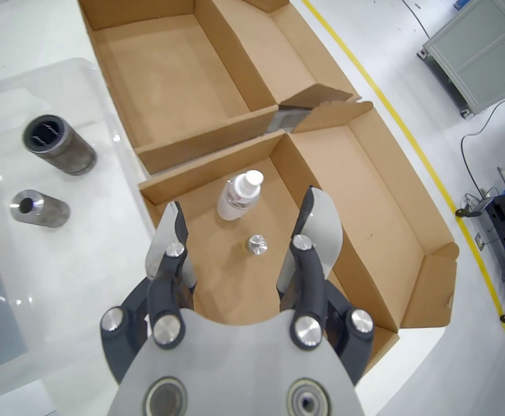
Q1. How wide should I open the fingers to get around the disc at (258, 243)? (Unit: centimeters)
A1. ~2.7 centimeters

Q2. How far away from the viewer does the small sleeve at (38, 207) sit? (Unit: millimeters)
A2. ~197 millimeters

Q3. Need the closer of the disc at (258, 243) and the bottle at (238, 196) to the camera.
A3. the bottle

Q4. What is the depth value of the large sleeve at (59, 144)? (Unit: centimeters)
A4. ~19.9 centimeters

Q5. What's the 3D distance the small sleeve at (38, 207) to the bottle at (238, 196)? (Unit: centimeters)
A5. ~22.5 centimeters

